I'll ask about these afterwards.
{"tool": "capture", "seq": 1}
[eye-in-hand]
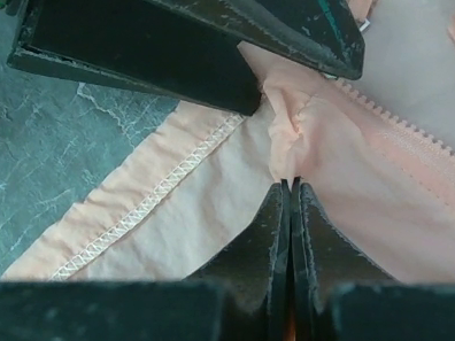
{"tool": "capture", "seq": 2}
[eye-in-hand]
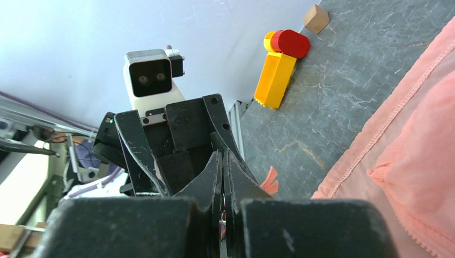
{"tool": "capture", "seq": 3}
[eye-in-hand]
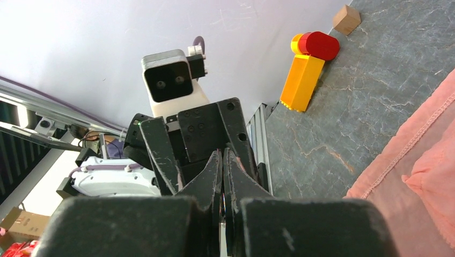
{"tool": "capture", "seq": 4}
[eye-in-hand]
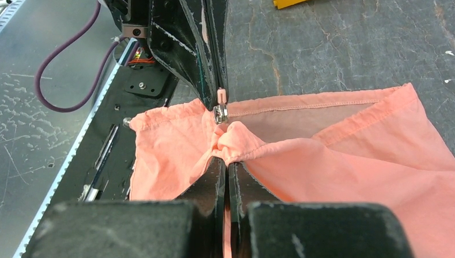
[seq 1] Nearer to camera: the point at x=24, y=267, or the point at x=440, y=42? point at x=440, y=42
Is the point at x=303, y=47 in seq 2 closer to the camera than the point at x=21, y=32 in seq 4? Yes.
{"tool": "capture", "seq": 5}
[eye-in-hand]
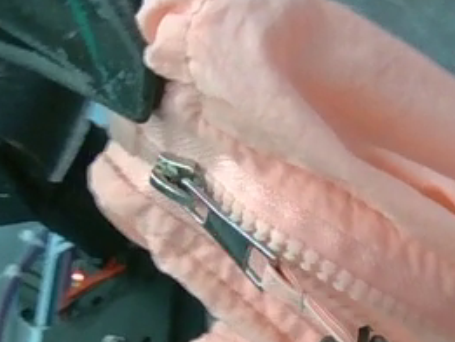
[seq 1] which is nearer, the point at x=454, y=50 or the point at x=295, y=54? point at x=295, y=54
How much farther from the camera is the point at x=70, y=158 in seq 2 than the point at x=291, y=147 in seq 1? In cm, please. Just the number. 49.4
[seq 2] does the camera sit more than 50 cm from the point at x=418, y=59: No.
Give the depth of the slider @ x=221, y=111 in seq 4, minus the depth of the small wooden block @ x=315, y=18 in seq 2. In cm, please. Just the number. -22.3
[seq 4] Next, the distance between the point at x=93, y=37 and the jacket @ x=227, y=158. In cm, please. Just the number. 49.2
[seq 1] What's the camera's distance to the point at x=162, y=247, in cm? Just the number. 18.3
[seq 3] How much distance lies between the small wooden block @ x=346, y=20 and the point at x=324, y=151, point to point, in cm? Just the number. 21.7
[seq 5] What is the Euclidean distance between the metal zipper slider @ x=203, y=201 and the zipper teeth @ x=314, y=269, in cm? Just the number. 3.0
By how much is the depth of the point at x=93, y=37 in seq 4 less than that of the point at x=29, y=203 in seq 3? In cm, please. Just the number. 183.8
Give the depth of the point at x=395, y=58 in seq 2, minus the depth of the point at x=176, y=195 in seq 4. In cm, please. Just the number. -6.8
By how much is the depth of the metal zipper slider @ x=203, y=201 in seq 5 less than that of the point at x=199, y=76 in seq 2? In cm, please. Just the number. 46.5
